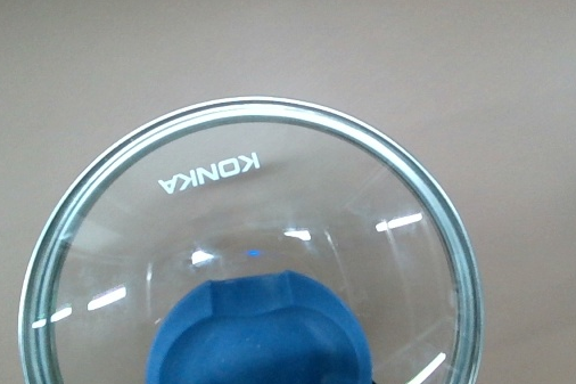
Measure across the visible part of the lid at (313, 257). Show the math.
True span ≈ 16.7 cm
Opposite edges: (31, 261), (472, 255)
Apparent span = √((472 - 31)² + (261 - 255)²) = 441 px
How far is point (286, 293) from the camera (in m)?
0.123
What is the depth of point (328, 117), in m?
0.173
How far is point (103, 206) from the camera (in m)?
0.259
